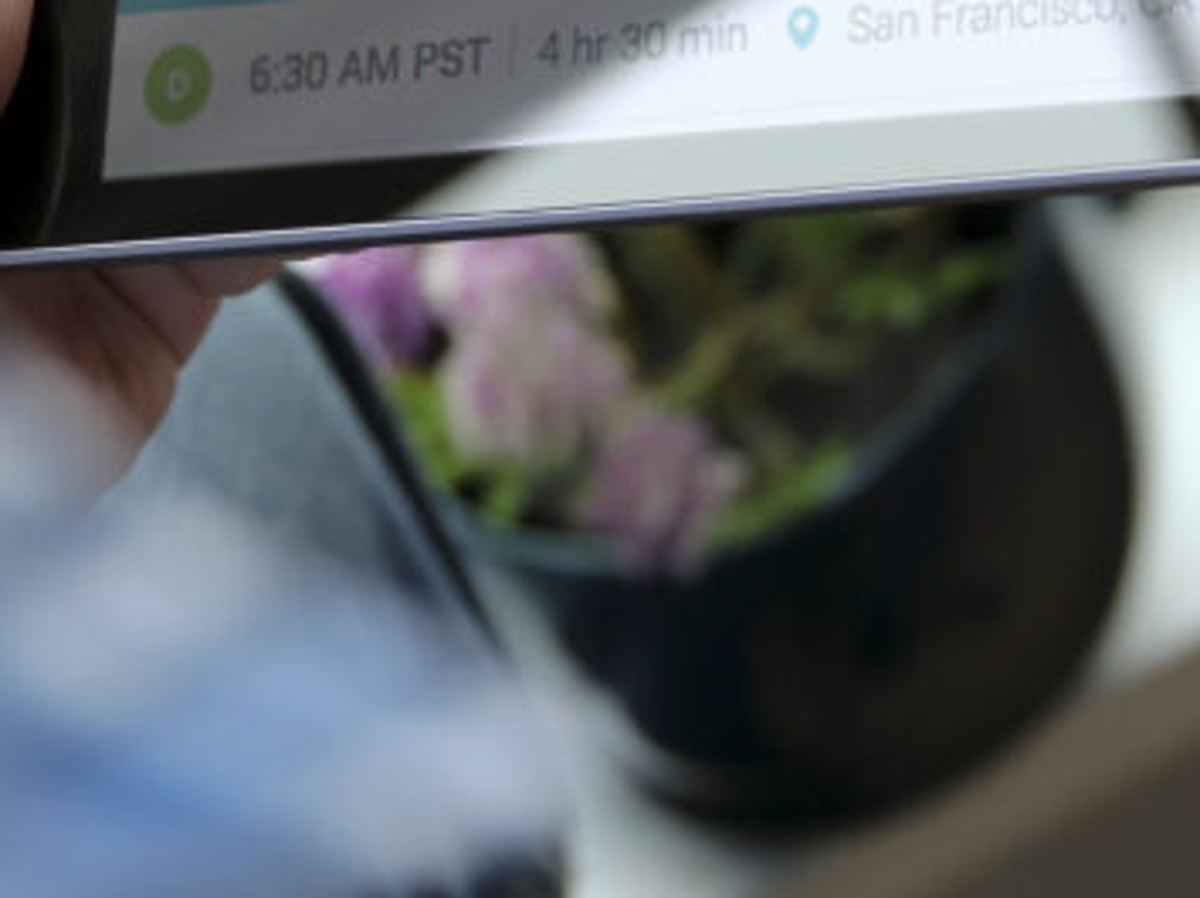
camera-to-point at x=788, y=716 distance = 0.53 m
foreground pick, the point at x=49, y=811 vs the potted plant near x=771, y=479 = the point at x=49, y=811
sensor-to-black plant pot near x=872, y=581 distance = 0.52 m
